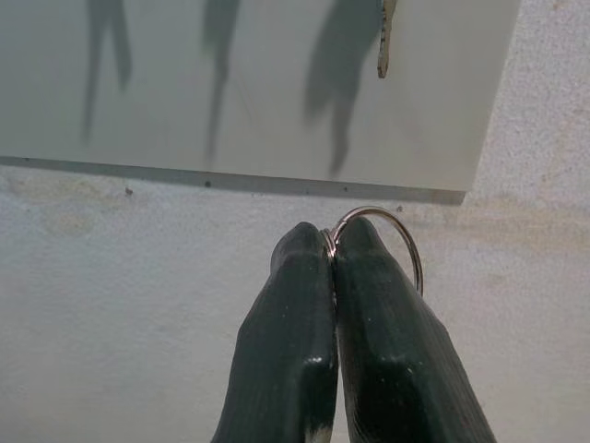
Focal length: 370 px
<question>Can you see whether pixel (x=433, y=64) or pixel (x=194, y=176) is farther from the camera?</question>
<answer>pixel (x=194, y=176)</answer>
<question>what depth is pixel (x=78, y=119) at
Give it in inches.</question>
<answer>about 9 inches</answer>
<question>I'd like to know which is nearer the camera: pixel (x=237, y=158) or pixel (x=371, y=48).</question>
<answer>pixel (x=371, y=48)</answer>
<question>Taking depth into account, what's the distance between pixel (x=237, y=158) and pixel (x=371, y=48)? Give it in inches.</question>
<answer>about 4 inches</answer>
